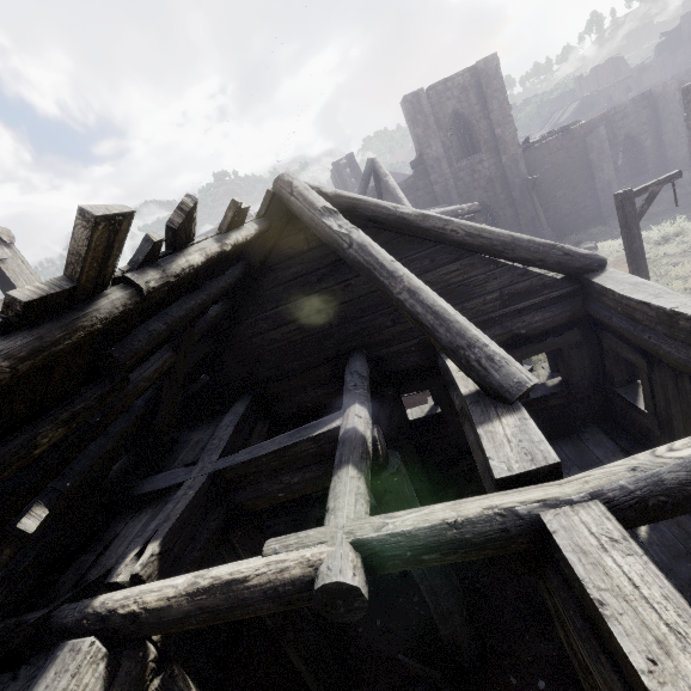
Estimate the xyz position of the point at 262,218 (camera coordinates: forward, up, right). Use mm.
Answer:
(6167, 2045, -1351)

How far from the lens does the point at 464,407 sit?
461 centimetres

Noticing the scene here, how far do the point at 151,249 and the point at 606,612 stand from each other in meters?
3.70

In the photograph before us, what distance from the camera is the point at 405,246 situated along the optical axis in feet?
21.4

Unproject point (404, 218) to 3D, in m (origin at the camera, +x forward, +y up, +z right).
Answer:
(6.22, 2.03, 0.93)

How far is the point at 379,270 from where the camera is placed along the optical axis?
4815 mm

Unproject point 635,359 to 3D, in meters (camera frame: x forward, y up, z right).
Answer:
(5.82, -0.21, 4.27)

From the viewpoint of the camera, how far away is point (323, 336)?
7124 millimetres

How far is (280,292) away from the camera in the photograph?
6.92 metres

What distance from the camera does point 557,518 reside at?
2.59 m

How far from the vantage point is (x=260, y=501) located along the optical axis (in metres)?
5.15

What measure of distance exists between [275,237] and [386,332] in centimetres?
256

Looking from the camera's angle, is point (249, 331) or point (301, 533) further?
point (249, 331)

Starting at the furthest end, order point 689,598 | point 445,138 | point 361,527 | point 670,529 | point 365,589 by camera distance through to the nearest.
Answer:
point 445,138, point 670,529, point 689,598, point 361,527, point 365,589

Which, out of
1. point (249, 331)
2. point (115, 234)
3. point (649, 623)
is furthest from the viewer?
point (249, 331)

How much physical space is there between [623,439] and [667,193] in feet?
85.3

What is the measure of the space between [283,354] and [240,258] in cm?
194

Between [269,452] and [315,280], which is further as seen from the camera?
[315,280]

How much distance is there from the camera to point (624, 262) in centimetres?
1809

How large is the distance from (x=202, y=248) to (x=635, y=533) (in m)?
6.79

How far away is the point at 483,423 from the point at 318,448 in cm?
209

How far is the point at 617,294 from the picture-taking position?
18.3 ft
